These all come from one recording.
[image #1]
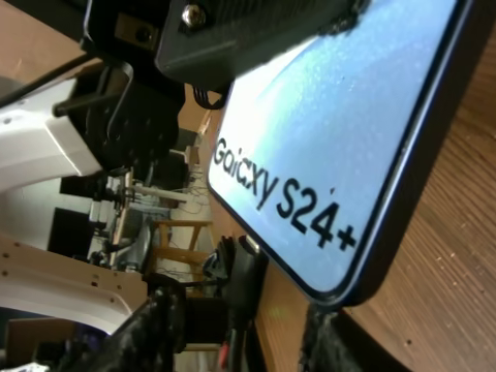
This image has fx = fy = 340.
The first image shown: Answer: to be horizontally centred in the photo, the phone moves left.
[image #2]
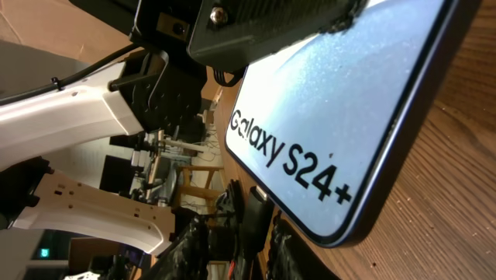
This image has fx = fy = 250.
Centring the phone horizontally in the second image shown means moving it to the left.
